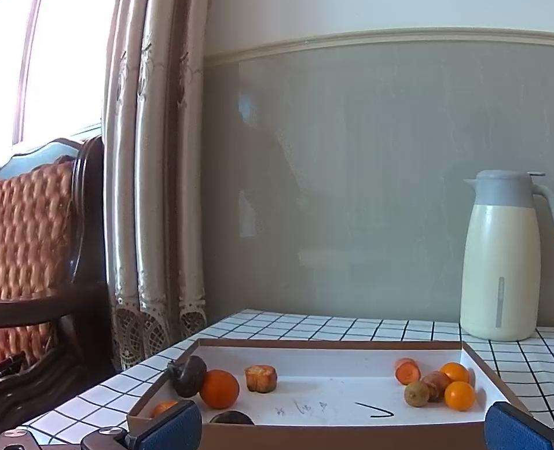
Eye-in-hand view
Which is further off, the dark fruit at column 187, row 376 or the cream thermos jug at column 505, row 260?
Given the dark fruit at column 187, row 376 and the cream thermos jug at column 505, row 260, the farther one from the lens is the cream thermos jug.
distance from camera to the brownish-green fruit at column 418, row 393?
The depth of the brownish-green fruit at column 418, row 393 is 40.0 centimeters.
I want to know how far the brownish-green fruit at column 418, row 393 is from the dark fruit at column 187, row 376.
The real-world distance between the brownish-green fruit at column 418, row 393 and the dark fruit at column 187, row 376 is approximately 23.7 centimeters.
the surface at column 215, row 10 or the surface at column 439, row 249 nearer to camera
Of the surface at column 215, row 10 and the surface at column 439, row 249, the lower depth value goes to the surface at column 439, row 249.
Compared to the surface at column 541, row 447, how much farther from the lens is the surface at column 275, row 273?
The distance from the camera to the surface at column 275, row 273 exceeds that to the surface at column 541, row 447 by 81.6 centimeters.
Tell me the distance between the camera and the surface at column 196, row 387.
Relative to the camera, the surface at column 196, row 387 sits at a depth of 41.7 centimeters.
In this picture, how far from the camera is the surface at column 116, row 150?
The depth of the surface at column 116, row 150 is 85.3 centimeters.
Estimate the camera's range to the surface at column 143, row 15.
Relative to the camera, the surface at column 143, row 15 sits at a depth of 85.6 centimeters.
